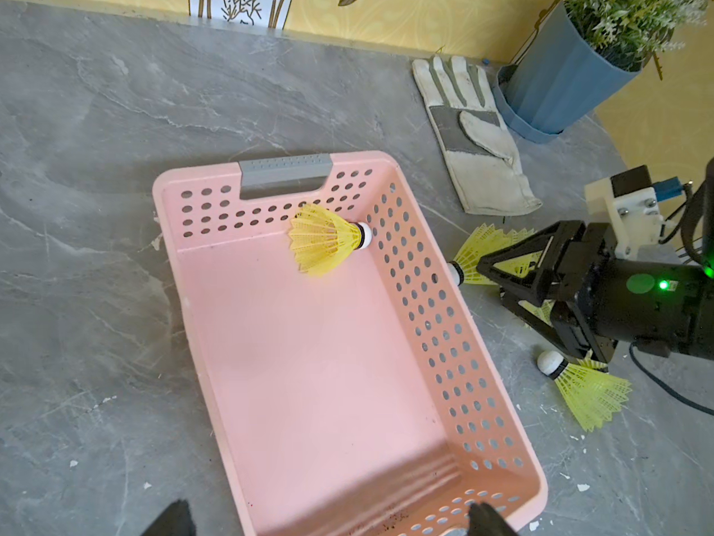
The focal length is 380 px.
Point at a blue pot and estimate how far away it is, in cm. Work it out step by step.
Location: (562, 79)
Edges: (524, 55), (588, 112)
Size in the image = sqrt((588 - 524)^2 + (112 - 55)^2) = 86 px
Actual size: about 11.6 cm
Distance = focal length * actual size / size in the image = 380 * 11.6 / 86 = 51.3 cm
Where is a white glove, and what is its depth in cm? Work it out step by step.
Location: (475, 141)
Edges: (436, 56), (506, 215)
Size in the image = sqrt((506 - 436)^2 + (215 - 56)^2) = 174 px
Actual size: about 25.4 cm
Distance = focal length * actual size / size in the image = 380 * 25.4 / 174 = 55.5 cm
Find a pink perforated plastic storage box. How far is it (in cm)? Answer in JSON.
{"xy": [367, 424], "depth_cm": 33.2}
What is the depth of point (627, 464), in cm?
41.5
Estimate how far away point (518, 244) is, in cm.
35.6
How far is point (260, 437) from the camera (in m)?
0.300
